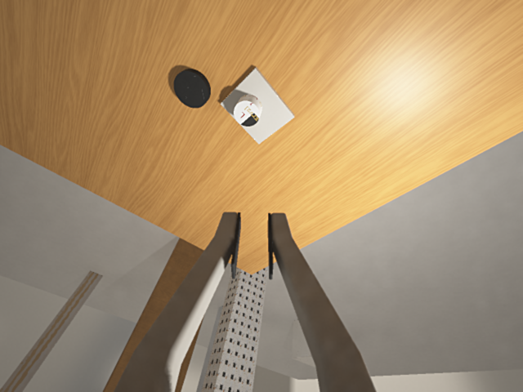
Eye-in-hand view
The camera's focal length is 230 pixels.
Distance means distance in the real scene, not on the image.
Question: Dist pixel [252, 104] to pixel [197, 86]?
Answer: Approx. 9.5 centimetres.

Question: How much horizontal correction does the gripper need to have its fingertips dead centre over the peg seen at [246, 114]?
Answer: Approx. 6.2 centimetres.

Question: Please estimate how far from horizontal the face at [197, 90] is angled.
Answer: Approx. 0°.

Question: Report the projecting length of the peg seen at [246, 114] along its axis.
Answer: Approx. 2.8 centimetres.

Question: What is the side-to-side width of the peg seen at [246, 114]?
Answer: Approx. 4.0 centimetres.

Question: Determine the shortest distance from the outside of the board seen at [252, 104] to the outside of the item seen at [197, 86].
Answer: Approx. 2.0 centimetres.

